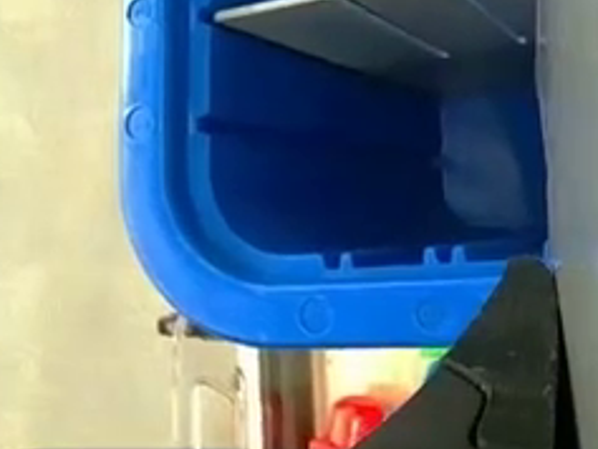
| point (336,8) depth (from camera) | 241 mm. |
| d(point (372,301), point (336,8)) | 88 mm. |
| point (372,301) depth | 212 mm. |
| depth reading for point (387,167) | 330 mm. |
